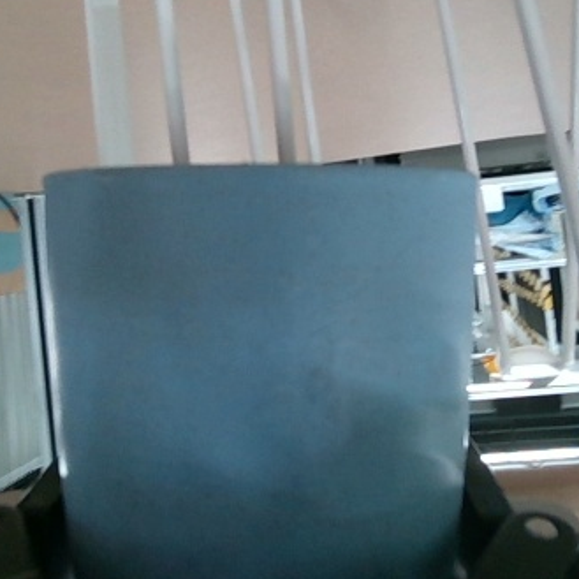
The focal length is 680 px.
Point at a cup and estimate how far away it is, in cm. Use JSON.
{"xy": [261, 381], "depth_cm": 8.6}
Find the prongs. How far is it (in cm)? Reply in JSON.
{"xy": [278, 13], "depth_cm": 13.8}
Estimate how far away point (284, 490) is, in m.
0.089
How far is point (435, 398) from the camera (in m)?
0.099
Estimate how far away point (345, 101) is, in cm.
51.1
